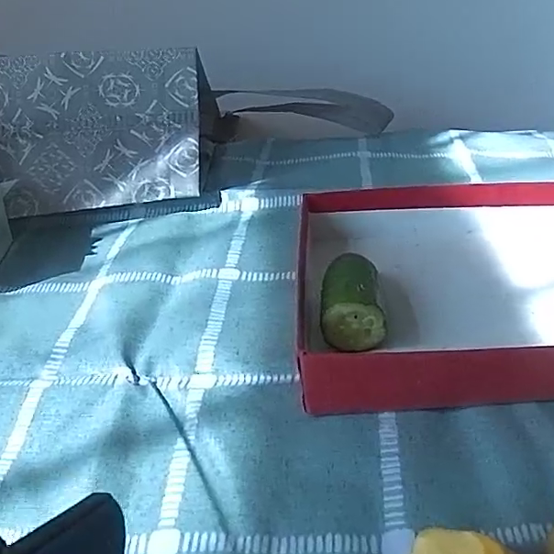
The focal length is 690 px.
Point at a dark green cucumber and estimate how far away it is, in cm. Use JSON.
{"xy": [354, 324], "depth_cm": 33.0}
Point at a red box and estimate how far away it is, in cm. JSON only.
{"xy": [517, 291], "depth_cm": 38.9}
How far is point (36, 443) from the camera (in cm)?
29.7
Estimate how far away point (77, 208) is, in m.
0.487
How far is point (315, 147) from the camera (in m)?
0.625
